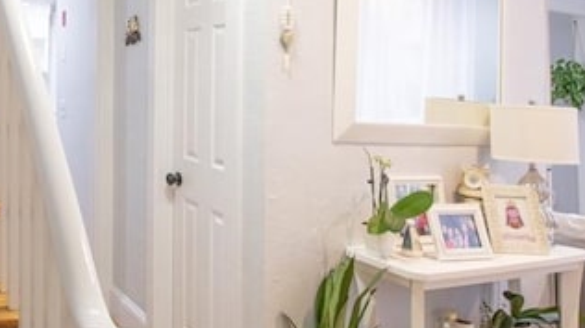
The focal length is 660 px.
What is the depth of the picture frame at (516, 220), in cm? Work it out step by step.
Opposite edges: (516, 184), (516, 254)
Real size ≈ 26.7 cm
Apparent size = 254 - 184 = 70 px
Depth = focal length × real size / apparent size = 660 × 26.7 / 70 = 251.7 cm
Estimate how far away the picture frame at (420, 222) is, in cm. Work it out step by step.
Opposite edges: (423, 174), (423, 254)
Real size ≈ 29.1 cm
Apparent size = 254 - 174 = 80 px
Depth = focal length × real size / apparent size = 660 × 29.1 / 80 = 240.1 cm
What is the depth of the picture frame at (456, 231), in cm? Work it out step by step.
Opposite edges: (431, 231), (487, 231)
Real size ≈ 20.5 cm
Apparent size = 487 - 431 = 56 px
Depth = focal length × real size / apparent size = 660 × 20.5 / 56 = 241.6 cm
